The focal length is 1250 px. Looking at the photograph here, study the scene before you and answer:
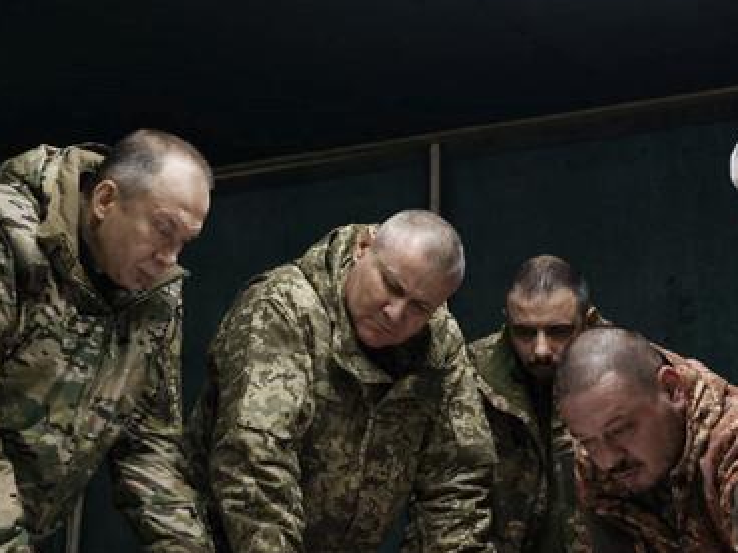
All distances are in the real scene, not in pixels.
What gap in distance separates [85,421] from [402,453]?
0.91 m

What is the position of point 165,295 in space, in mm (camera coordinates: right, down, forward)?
(-448, 42, 2729)

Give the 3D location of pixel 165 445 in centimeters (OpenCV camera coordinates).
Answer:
(-45, 38, 274)

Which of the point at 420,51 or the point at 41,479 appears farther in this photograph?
the point at 420,51

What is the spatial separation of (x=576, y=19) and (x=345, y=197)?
4.80ft

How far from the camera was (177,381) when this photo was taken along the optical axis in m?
2.78

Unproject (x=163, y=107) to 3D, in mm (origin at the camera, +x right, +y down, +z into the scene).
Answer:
(-712, -586, 4314)

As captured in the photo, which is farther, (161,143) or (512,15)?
(512,15)

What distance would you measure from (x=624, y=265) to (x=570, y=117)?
1.84ft

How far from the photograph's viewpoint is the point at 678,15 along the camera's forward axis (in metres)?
3.62

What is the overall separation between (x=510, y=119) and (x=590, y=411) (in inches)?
82.6

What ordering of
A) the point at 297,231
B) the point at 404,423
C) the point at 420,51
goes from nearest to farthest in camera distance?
the point at 404,423, the point at 420,51, the point at 297,231

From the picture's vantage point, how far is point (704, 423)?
2.53 metres

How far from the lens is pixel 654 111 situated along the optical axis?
4345mm

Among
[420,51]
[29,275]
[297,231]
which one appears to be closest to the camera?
[29,275]

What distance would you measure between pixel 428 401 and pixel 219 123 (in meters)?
1.77

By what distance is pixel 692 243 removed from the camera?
4.29m

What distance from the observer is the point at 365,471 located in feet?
10.1

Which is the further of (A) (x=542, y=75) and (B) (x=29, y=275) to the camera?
(A) (x=542, y=75)

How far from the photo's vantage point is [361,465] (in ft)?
10.1

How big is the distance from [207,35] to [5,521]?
1.98 meters

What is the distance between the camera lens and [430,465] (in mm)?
3176

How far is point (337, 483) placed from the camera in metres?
3.05
